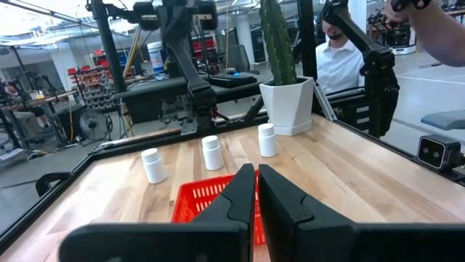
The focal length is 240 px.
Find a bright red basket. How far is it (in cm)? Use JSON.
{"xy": [197, 193], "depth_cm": 35.6}
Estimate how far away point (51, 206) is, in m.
0.505
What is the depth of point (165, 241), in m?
0.035
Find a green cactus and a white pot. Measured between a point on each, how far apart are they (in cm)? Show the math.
Green cactus: at (280, 55), depth ≈ 61.0 cm
White pot: at (288, 99), depth ≈ 59.7 cm
Gap across the image ≈ 11.7 cm
Depth gap = 61.0 - 59.7 = 1.3 cm
Straight-line distance = sqrt(gap across the image^2 + depth gap^2) = sqrt(11.7^2 + 1.3^2) = 11.8 cm
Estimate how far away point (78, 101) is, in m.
3.473
